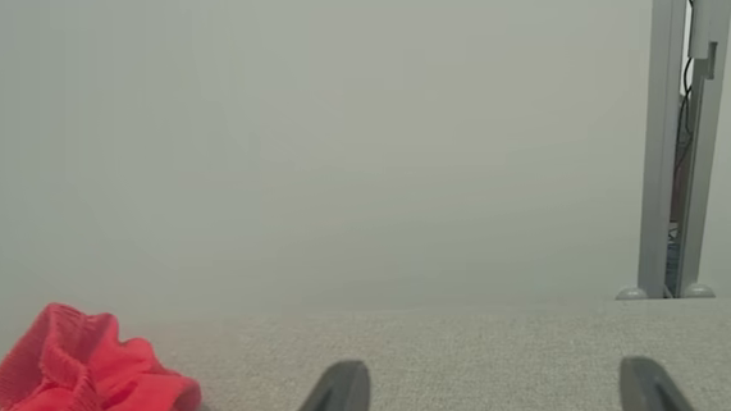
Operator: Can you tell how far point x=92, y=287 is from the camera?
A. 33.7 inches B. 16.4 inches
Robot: A.
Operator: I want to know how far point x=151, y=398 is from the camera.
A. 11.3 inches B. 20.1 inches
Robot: A.
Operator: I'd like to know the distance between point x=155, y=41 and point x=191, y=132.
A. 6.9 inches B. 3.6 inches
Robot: B.
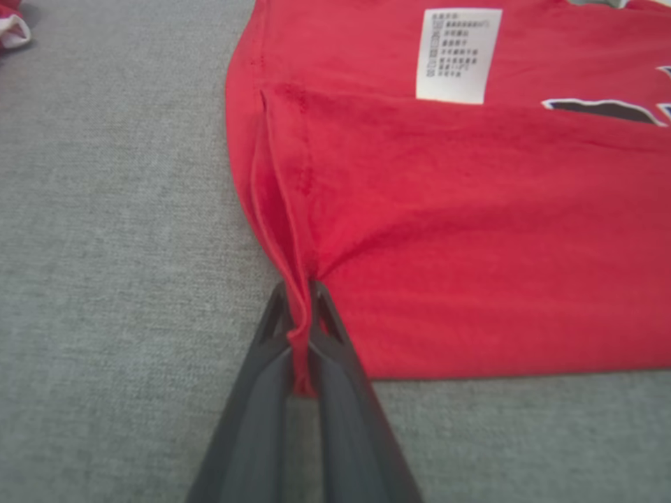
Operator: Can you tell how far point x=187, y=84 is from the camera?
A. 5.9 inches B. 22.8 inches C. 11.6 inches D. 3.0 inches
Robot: A.
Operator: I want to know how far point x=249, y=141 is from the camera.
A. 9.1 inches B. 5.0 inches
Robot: B.
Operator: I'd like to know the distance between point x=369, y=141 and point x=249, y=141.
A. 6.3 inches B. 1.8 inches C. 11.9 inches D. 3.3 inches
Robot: B.
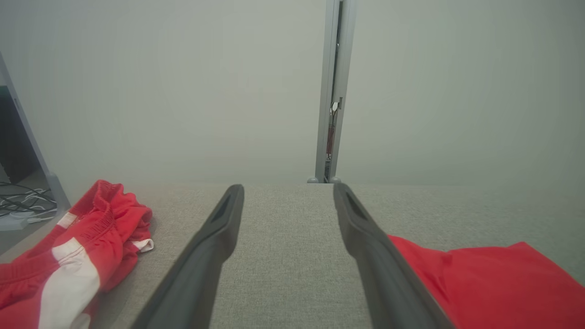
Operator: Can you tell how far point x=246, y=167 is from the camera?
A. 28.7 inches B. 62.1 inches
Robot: A.
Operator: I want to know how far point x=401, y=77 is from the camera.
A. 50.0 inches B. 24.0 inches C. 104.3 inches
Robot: B.
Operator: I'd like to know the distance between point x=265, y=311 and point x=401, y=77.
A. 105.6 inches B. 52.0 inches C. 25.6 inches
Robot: C.
